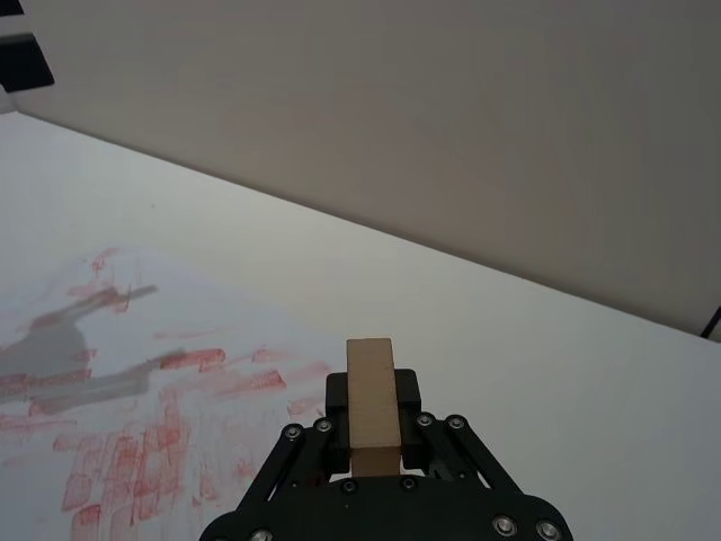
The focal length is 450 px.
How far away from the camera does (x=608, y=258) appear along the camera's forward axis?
342mm

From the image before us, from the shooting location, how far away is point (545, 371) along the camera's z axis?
301 millimetres

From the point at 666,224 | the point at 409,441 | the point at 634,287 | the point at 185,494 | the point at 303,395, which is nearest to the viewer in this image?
the point at 409,441

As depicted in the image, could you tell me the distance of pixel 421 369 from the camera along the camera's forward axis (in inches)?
11.87

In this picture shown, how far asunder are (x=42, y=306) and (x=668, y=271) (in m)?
0.474

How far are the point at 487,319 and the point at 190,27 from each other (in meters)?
0.405

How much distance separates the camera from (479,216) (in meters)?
0.382

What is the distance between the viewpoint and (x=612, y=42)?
27.4 cm

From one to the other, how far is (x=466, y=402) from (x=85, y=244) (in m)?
0.365

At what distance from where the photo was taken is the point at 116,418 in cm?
26.2

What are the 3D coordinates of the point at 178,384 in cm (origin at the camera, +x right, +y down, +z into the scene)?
(-11.5, 7.4, 28.5)

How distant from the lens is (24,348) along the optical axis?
30.5 centimetres

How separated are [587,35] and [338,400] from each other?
27.7 centimetres

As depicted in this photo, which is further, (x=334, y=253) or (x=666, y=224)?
(x=334, y=253)

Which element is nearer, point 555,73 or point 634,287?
point 555,73

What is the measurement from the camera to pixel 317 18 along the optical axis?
0.370 meters

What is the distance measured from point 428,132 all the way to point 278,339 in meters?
0.207

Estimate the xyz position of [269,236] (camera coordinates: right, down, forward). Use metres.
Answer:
(-0.085, -0.034, 0.429)

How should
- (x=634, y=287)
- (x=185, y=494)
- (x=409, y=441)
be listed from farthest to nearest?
(x=634, y=287) > (x=185, y=494) > (x=409, y=441)

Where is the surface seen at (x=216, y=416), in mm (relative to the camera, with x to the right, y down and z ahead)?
(-85, 88, 267)

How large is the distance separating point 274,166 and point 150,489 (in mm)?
338

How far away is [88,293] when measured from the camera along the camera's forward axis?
35.4 centimetres

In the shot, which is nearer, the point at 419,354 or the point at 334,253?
the point at 419,354
